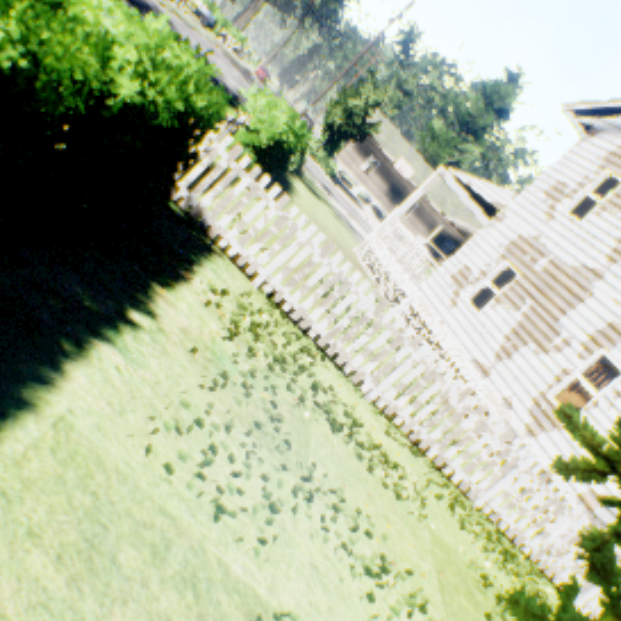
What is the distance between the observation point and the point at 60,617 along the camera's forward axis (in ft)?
11.0

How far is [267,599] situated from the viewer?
483 centimetres

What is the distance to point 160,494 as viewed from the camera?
478 cm

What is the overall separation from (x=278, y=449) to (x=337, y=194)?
39.6 metres

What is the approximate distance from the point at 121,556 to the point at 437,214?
62602mm

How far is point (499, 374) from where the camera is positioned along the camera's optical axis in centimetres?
1734

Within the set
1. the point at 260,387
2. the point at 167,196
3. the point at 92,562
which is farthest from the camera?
the point at 167,196

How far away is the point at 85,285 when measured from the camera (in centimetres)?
631

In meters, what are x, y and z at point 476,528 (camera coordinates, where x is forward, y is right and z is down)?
(10.71, 2.49, 3.28)

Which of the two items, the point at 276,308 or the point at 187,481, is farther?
the point at 276,308

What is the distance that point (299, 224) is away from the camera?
423 inches

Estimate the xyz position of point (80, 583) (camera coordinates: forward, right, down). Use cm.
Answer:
(362, -114, 137)

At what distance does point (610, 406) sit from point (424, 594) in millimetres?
9069

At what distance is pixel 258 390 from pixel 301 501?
1.62 meters

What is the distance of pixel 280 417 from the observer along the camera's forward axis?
757 centimetres

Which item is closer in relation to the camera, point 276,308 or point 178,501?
point 178,501

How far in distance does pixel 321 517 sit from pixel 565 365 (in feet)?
36.4

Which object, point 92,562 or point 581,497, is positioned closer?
point 92,562

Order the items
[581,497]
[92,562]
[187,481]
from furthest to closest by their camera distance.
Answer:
[581,497], [187,481], [92,562]

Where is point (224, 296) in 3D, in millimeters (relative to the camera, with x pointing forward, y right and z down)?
(9337, -1092, -159)

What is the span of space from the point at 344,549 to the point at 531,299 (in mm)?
13180

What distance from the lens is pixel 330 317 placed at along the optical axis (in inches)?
434

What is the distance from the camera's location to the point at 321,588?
555cm
